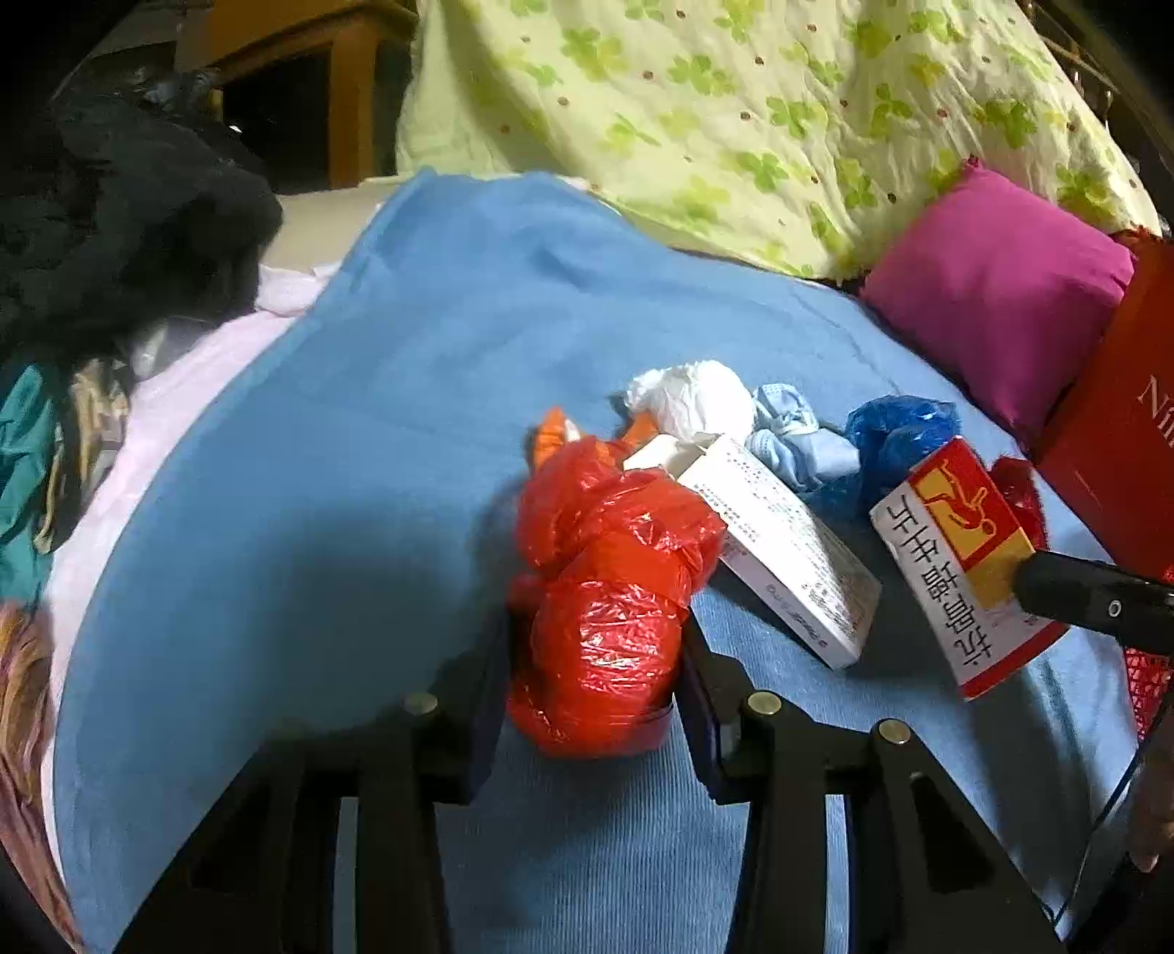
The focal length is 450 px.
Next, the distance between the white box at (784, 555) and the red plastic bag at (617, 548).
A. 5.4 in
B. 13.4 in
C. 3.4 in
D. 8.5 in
C
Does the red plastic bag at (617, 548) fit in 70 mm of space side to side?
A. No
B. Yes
B
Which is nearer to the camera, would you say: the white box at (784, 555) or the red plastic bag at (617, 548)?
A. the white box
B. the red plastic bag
B
